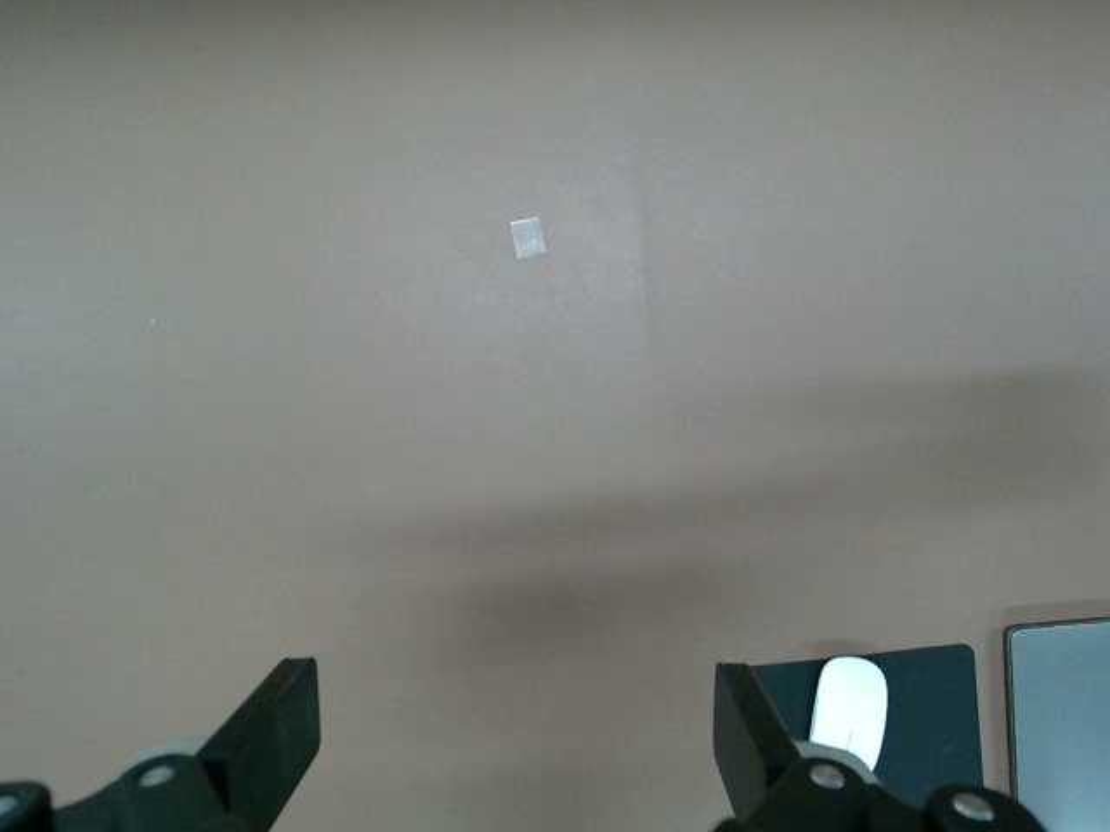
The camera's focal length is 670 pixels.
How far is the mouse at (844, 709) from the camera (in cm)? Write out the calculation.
True size ≈ 6.0 cm
Edge pixels: (813, 705), (885, 716)
Size in the image = √((885 - 813)² + (716 - 705)²) = 73 px
Distance from the camera = focal length × true size / size in the image = 670 × 6.0 / 73 = 55.1 cm
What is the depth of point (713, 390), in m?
0.556
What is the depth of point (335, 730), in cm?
60.1
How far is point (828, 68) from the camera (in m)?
0.524
